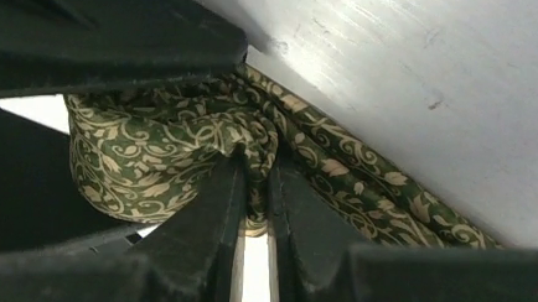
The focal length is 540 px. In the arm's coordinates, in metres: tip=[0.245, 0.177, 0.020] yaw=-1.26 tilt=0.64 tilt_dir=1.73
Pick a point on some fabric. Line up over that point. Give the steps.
Fabric: at (153, 135)
Going straight down, the gripper lands at: (278, 139)
Error right in the image ≈ -0.019 m
Error up in the image ≈ 0.016 m
Image right, in the arm's axes = (cos(yaw), sin(yaw)) = (cos(-1.26), sin(-1.26)) = (0.306, -0.952)
Image up, in the arm's axes = (-sin(yaw), cos(yaw)) = (0.952, 0.306)
Move = error right × image right + error up × image up = -0.019 × (0.306, -0.952) + 0.016 × (0.952, 0.306) = (0.009, 0.023) m
Goal = tip + move = (0.245, 0.177) + (0.009, 0.023) = (0.254, 0.200) m
Distance to move = √(0.009² + 0.023²) = 0.025 m
Lined up before moving (within 0.02 m)? 0.025 ≥ 0.02, so no
